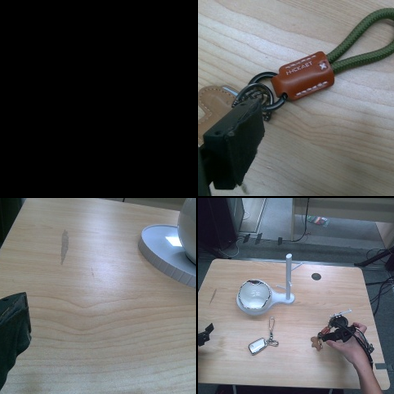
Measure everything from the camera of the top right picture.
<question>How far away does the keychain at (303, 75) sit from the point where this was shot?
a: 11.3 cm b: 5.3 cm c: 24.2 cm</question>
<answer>a</answer>
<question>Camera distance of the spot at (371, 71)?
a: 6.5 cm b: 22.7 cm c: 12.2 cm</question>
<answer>c</answer>
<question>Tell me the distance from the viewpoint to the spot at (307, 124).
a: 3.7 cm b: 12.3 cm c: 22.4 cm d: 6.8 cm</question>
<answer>b</answer>
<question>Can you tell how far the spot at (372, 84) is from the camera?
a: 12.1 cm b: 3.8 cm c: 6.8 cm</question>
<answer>a</answer>
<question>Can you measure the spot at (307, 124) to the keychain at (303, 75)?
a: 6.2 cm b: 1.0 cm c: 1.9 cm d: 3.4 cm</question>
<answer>d</answer>
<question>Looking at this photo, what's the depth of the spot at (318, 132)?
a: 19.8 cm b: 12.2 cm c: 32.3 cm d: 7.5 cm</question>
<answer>b</answer>
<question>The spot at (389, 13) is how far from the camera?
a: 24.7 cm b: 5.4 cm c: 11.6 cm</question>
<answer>c</answer>
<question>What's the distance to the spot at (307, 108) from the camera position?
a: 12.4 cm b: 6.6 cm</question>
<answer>a</answer>
